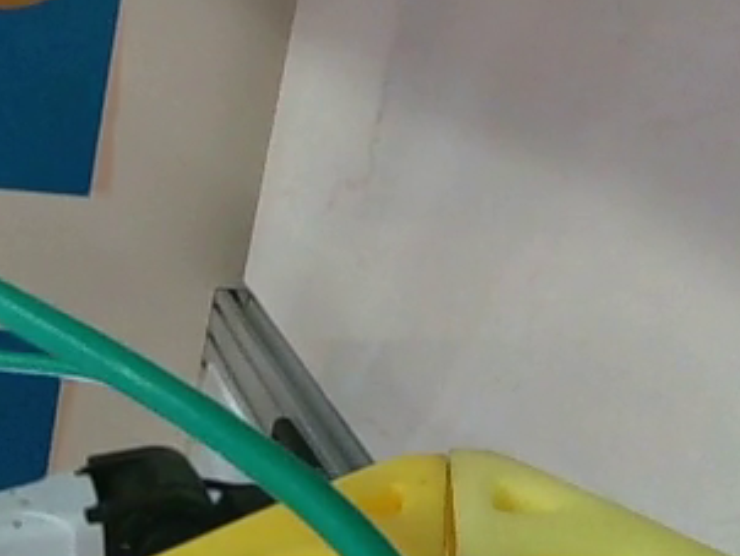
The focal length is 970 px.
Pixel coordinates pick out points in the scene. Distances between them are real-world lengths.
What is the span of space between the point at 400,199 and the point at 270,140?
31.9cm

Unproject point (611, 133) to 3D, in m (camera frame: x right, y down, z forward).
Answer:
(0.105, -0.063, 0.409)

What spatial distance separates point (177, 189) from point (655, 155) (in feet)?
1.835

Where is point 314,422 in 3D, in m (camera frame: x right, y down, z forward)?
(-0.037, 0.099, 0.695)

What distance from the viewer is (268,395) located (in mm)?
772

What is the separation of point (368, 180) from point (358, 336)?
4.00 inches

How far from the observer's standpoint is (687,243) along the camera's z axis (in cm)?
36.6

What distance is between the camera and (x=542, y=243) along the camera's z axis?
45.2cm

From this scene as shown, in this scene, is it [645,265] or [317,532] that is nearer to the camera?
[317,532]

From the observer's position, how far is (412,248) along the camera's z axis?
1.876 ft

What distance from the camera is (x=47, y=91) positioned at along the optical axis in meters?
0.790

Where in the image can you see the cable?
[25,317]

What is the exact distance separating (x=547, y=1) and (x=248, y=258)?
441 millimetres

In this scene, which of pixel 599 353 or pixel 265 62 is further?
pixel 265 62

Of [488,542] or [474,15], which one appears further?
[474,15]

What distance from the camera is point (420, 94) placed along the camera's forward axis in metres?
0.572

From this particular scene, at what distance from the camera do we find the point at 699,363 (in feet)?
1.180

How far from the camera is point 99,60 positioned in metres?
0.795
